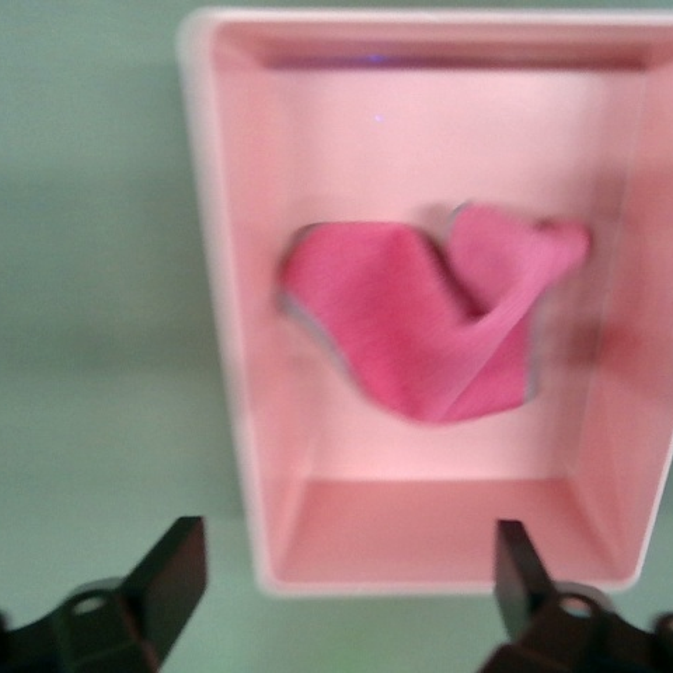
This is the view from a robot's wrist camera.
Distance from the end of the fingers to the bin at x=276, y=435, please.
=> 20.5 centimetres
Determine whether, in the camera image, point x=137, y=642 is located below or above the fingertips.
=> Below
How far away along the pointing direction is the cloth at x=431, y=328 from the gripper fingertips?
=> 19.5 centimetres
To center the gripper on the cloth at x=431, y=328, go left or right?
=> Right
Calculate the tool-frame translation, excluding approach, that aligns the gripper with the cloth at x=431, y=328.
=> 3.8 centimetres to the right / 4.4 centimetres up
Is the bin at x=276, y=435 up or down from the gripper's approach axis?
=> Down
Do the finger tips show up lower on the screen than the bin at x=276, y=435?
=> Yes
